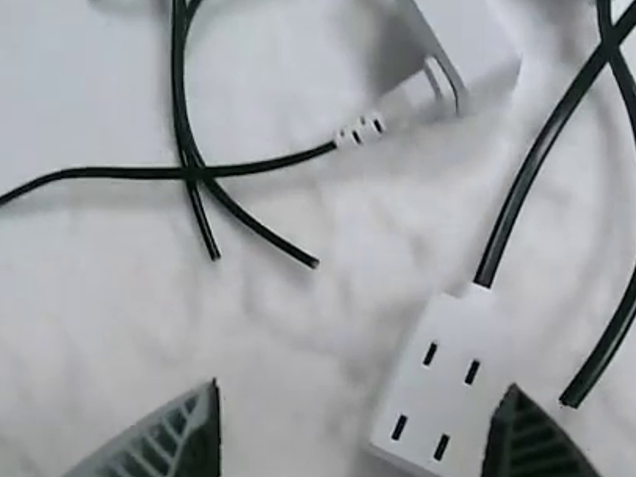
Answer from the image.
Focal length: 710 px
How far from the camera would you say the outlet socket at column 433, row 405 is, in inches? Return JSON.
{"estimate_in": 7.8}

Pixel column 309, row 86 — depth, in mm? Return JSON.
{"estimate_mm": 244}

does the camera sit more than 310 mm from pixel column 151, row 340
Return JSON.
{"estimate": false}

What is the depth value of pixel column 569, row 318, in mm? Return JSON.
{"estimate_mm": 210}

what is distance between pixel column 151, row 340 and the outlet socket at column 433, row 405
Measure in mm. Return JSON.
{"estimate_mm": 92}

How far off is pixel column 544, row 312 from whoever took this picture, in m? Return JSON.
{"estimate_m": 0.212}

